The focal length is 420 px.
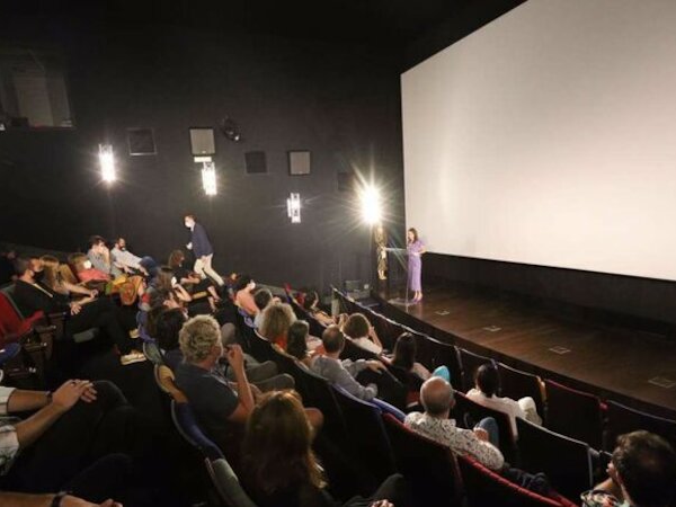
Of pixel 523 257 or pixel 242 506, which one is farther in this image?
pixel 523 257

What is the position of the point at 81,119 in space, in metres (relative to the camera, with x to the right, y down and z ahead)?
(-4.27, -2.22, 6.77)

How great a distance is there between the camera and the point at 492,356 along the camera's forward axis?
4852 millimetres

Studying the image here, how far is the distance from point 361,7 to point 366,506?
7.50 metres

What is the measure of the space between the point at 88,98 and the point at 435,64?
6.16 metres

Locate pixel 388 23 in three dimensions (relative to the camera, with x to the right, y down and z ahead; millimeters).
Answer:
(925, -4294, 7770)

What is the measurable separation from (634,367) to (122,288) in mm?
5920

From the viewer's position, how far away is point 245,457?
1.50 meters

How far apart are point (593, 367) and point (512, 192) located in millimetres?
3124

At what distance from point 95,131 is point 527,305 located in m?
7.62

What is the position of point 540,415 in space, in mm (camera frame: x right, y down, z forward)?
(1496, 1199, 3132)

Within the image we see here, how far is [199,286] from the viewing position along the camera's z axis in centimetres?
653

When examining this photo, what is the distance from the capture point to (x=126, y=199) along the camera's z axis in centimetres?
716

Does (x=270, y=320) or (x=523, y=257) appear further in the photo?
(x=523, y=257)

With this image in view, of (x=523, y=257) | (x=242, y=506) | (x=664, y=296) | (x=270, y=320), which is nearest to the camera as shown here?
(x=242, y=506)

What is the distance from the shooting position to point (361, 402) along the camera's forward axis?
2132 mm

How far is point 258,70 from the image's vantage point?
8077mm

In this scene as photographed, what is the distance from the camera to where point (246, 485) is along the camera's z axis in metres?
1.59

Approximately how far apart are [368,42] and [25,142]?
263 inches

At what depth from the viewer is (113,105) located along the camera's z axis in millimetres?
6960

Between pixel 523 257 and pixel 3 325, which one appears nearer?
pixel 3 325

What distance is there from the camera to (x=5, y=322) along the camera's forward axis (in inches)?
159

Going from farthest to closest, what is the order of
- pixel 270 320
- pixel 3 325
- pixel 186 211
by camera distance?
pixel 186 211 → pixel 3 325 → pixel 270 320
